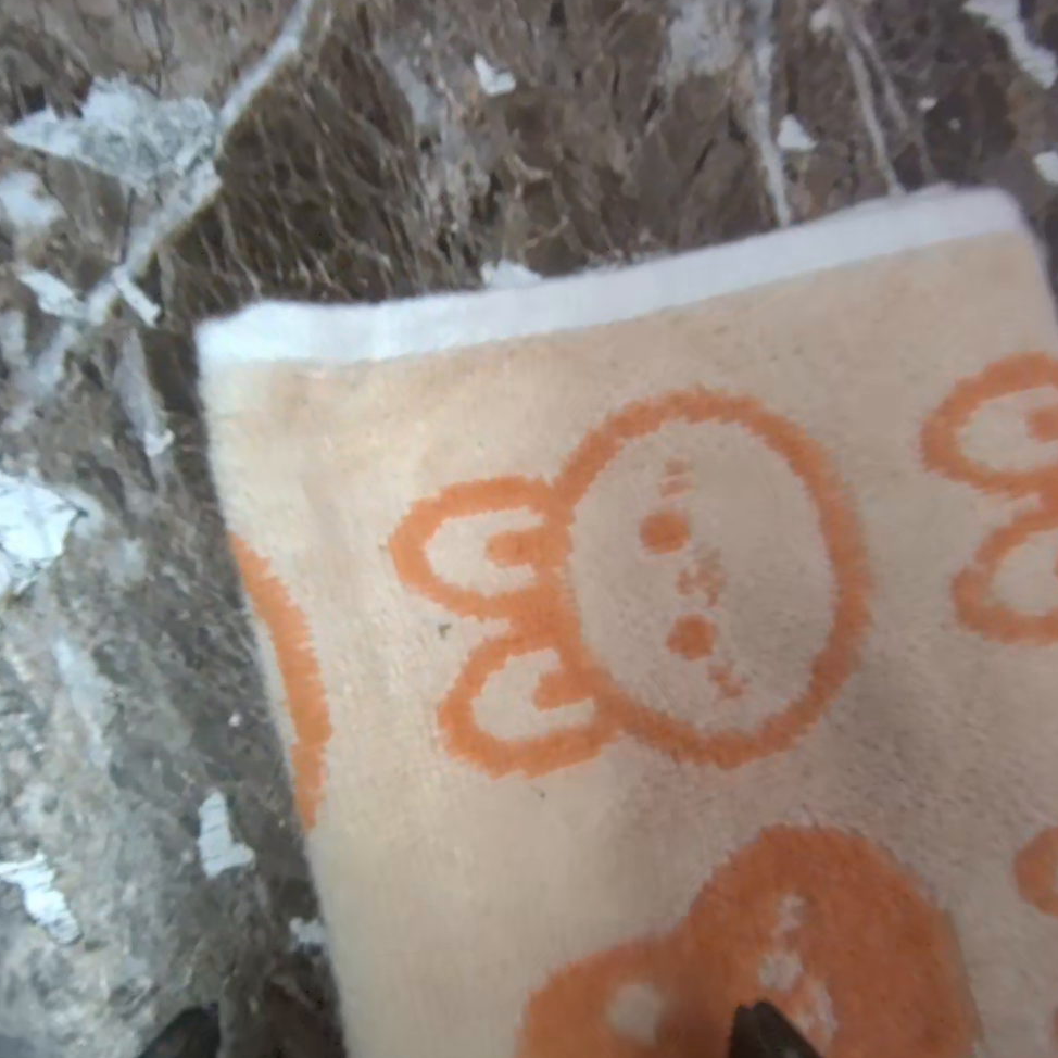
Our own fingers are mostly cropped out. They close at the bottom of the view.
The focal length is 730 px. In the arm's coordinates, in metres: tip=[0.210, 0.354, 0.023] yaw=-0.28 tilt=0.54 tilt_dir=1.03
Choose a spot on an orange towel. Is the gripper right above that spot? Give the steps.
Orange towel: at (678, 567)
Spot straight below the gripper: (464, 1047)
Offset right in the picture ≈ 0.030 m
Offset up in the picture ≈ 0.059 m
Picture right, in the arm's axes = (cos(yaw), sin(yaw)) = (cos(-0.28), sin(-0.28)) = (0.961, -0.276)
Picture up, in the arm's axes = (-sin(yaw), cos(yaw)) = (0.276, 0.961)
Move = offset right * picture right + offset up * picture up = 0.030 * (0.961, -0.276) + 0.059 * (0.276, 0.961) = (0.045, 0.048) m
Target = tip + move = (0.210, 0.354) + (0.045, 0.048) = (0.255, 0.402) m
Distance to move = sqrt(0.045^2 + 0.048^2) = 0.066 m
Lined up (within 0.02 m)? 0.066 >= 0.02, so no
